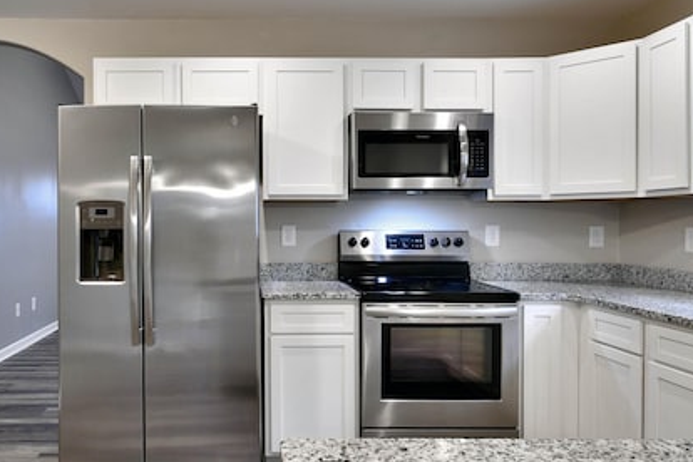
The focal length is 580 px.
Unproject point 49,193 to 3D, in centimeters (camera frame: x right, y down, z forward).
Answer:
(-316, -40, 620)

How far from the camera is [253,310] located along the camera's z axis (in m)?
2.64

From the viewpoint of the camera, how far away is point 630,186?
2.90 metres

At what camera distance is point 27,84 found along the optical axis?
18.4 ft

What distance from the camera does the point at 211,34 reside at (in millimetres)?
3446

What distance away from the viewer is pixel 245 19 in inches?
135

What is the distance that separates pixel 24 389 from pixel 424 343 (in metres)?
3.18

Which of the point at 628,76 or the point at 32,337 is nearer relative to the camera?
the point at 628,76

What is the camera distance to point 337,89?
10.2 feet

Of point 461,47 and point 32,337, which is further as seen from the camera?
point 32,337

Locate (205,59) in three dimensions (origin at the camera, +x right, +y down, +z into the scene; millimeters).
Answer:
(-746, -903, 3095)

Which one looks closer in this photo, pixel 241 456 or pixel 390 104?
pixel 241 456

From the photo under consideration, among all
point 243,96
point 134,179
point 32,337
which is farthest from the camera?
point 32,337

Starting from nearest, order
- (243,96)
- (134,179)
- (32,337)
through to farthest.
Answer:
(134,179) → (243,96) → (32,337)

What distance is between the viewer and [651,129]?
2776 millimetres

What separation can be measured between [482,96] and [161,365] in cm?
212

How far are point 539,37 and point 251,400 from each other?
2.65 meters

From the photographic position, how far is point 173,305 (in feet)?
8.51

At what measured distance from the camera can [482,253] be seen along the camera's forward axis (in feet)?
11.4

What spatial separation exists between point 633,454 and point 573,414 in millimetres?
2186

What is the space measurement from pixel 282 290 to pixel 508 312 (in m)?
1.10

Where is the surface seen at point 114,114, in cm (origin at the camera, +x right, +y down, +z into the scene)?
(-102, -51, 258)

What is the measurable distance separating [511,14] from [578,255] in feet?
4.82
